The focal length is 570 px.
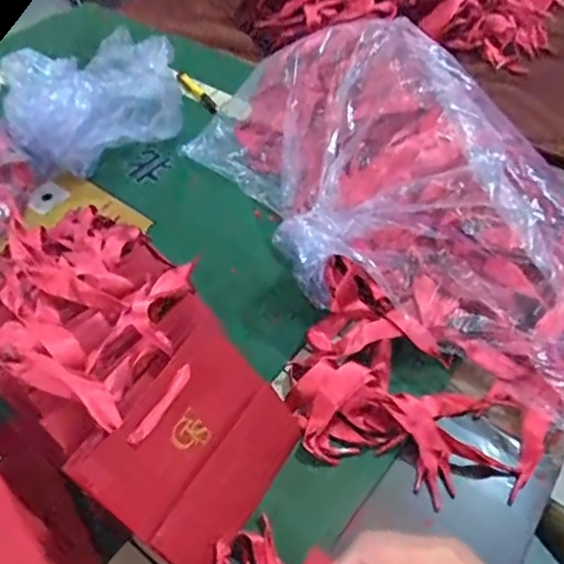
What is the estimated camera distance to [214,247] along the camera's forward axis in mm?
651

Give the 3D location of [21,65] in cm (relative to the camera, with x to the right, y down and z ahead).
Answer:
(-31.1, -25.7, 67.7)

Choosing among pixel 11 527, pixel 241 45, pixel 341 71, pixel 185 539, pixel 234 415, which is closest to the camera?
pixel 11 527

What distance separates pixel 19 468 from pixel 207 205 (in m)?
0.358

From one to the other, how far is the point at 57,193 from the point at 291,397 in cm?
39.4

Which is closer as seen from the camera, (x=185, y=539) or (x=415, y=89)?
(x=185, y=539)

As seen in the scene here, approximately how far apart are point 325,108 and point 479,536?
0.449m

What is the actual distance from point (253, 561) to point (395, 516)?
0.188 meters

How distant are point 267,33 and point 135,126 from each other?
1.166ft

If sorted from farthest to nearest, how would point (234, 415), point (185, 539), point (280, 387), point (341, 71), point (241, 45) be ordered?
1. point (241, 45)
2. point (341, 71)
3. point (280, 387)
4. point (234, 415)
5. point (185, 539)

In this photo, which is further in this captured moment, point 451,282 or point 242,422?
point 451,282

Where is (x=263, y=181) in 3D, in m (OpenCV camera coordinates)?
(-0.022, -0.117, 0.663)

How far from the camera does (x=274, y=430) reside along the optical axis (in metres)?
0.453

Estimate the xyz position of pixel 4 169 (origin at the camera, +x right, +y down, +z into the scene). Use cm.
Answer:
(-30.6, -12.4, 62.8)

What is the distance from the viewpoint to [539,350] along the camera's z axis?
44.5 centimetres

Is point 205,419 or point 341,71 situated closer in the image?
point 205,419

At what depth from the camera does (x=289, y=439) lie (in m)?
0.460

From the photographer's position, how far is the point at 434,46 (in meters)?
0.588

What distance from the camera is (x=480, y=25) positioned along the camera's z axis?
854 millimetres

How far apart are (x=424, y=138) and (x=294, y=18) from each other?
16.97 inches

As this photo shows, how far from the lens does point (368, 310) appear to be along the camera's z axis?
532 millimetres

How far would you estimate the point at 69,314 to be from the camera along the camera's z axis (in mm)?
442

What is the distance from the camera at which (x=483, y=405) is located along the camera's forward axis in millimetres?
482
